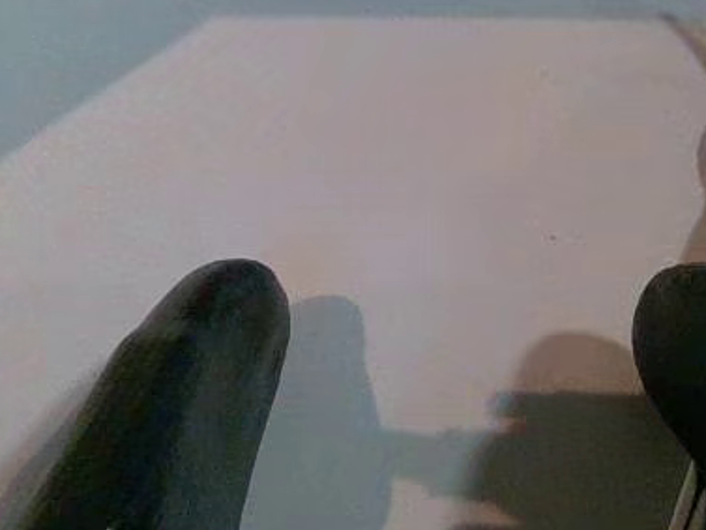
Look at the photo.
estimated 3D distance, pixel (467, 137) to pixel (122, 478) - 9.2 cm
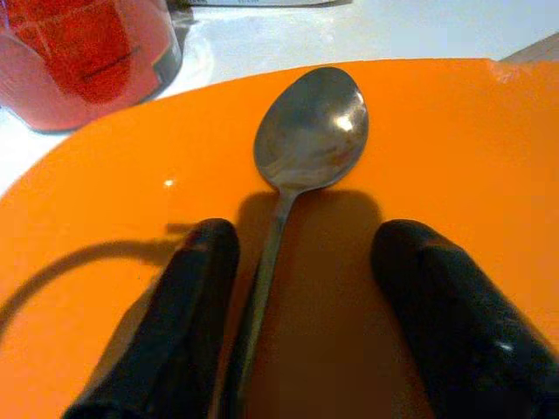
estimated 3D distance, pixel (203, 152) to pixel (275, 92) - 3.4 cm
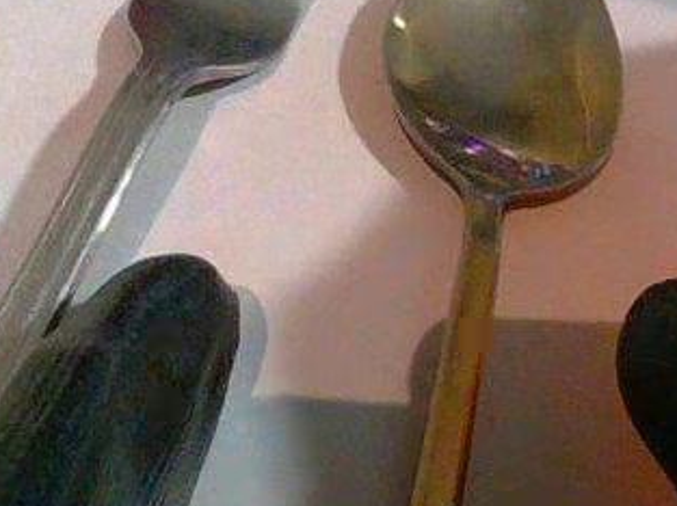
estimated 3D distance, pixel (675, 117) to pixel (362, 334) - 7.0 cm
